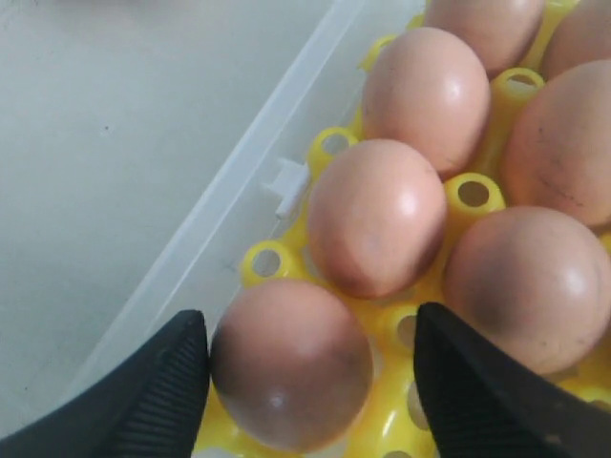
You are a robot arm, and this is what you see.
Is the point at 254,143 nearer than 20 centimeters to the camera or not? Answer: yes
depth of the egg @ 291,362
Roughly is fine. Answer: around 11 centimeters
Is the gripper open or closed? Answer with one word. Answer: Open
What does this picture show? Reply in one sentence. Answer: Several brown eggs sit in a yellow holder with a pale edge beside it, and two dark gripper fingertips are at the bottom of the view.
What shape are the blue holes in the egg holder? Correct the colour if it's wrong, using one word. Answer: Grey
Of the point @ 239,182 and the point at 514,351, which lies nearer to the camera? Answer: the point at 514,351
